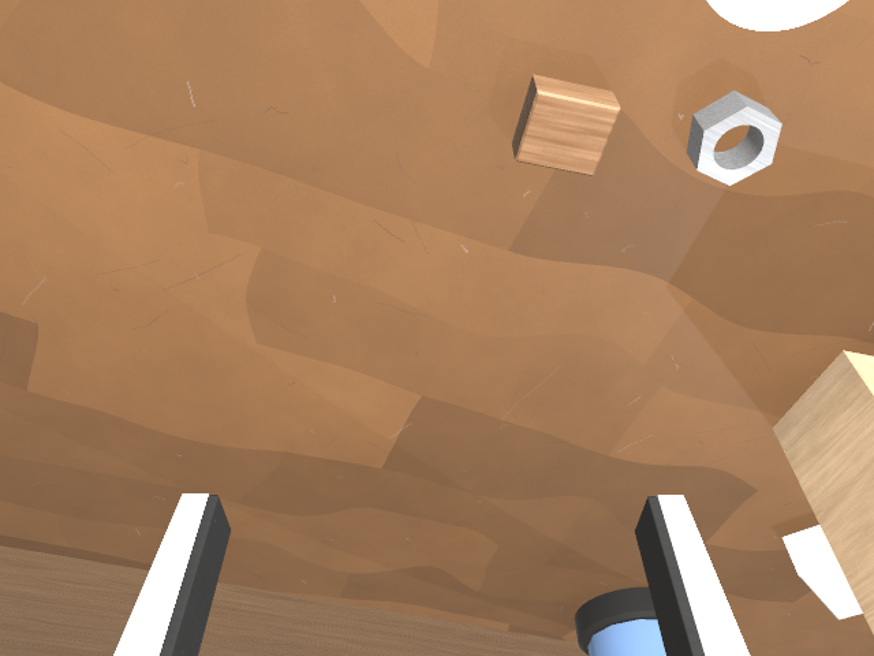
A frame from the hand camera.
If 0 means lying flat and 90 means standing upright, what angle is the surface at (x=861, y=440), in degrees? approx. 90°
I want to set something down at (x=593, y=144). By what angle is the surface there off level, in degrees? approx. 0°
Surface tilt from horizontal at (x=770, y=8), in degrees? approx. 90°
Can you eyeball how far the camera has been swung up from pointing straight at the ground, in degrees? approx. 42°
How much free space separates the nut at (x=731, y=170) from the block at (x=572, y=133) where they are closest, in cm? approx. 3 cm
